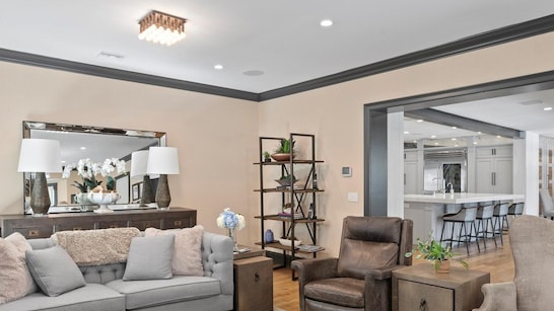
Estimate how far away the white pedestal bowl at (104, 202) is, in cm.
477.7
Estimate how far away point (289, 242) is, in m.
5.582
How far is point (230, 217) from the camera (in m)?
3.959
